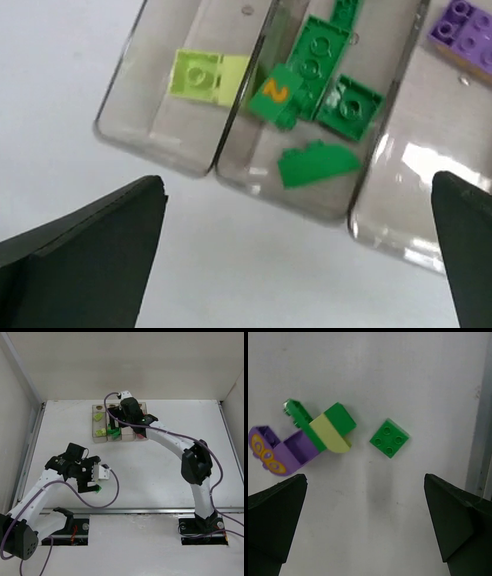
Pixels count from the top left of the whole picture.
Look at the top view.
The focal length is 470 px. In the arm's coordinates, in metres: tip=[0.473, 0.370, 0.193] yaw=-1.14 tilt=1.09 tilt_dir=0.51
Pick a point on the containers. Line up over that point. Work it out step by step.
Containers: at (277, 17)
Spot straight below the gripper: (340, 203)
Offset right in the picture: about -0.029 m
Offset up in the picture: about 0.105 m
Picture right, in the arm's axes = (cos(yaw), sin(yaw)) = (cos(-1.14), sin(-1.14)) = (0.418, -0.909)
Picture up, in the arm's axes = (-sin(yaw), cos(yaw)) = (0.909, 0.418)
Move = offset right * picture right + offset up * picture up = -0.029 * (0.418, -0.909) + 0.105 * (0.909, 0.418) = (0.083, 0.070) m
New position = tip + move = (0.473, 0.370) + (0.083, 0.070) = (0.556, 0.440) m
Length of the move = sqrt(0.083^2 + 0.070^2) = 0.109 m
Lined up already (within 0.02 m)? 0.109 >= 0.02, so no
